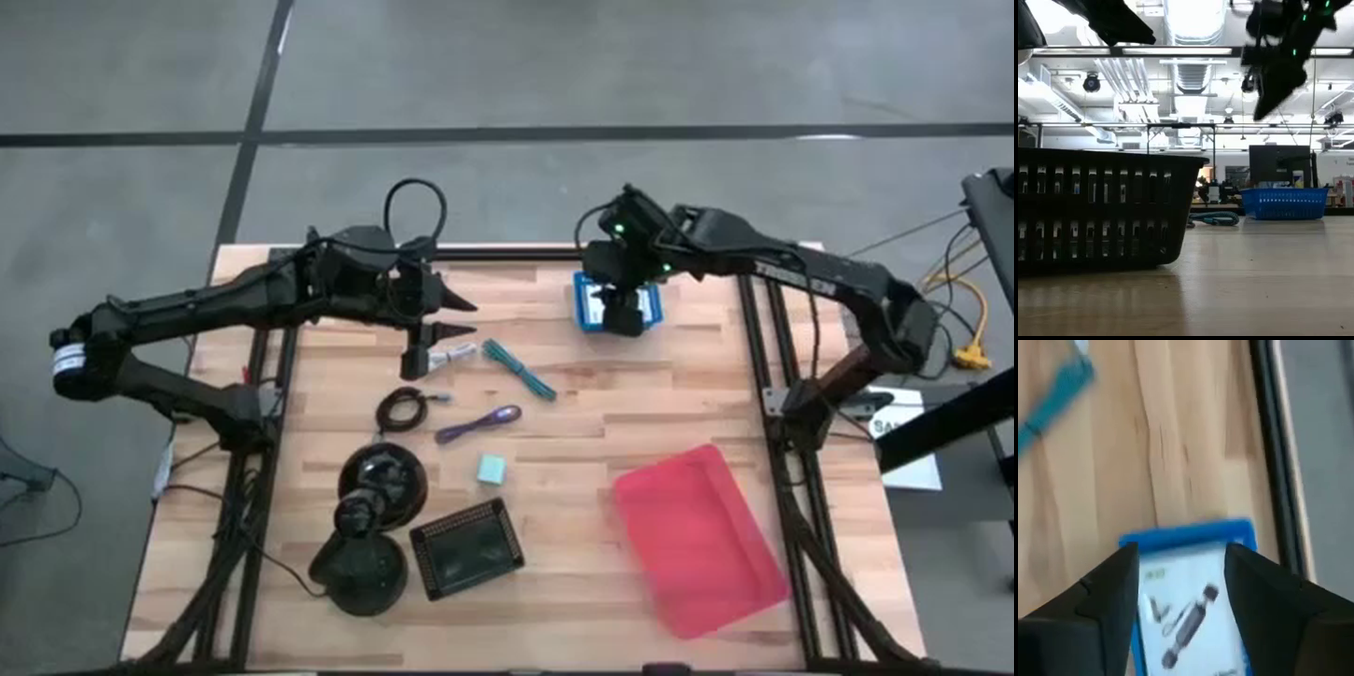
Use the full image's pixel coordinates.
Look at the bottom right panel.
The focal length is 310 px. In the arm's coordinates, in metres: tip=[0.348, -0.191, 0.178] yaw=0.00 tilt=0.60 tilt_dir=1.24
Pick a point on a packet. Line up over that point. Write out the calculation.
Packet: at (1183, 611)
Spot straight below the gripper: (1129, 563)
Error right in the image ~ 0.042 m
Error up in the image ~ -0.039 m
Image right, in the arm's axes = (cos(yaw), sin(yaw)) = (cos(0.00), sin(0.00)) = (1.000, 0.000)
Image up, in the arm's axes = (-sin(yaw), cos(yaw)) = (0.000, 1.000)
Move = error right * image right + error up * image up = 0.042 * (1.000, 0.000) + (-0.039) * (0.000, 1.000) = (0.042, -0.039) m
Target = tip + move = (0.348, -0.191) + (0.042, -0.039) = (0.390, -0.230) m
Distance to move = sqrt(0.042**2 + (-0.039)**2) = 0.057 m
Lined up to begin with (within 0.02 m)? 0.057 >= 0.02, so no
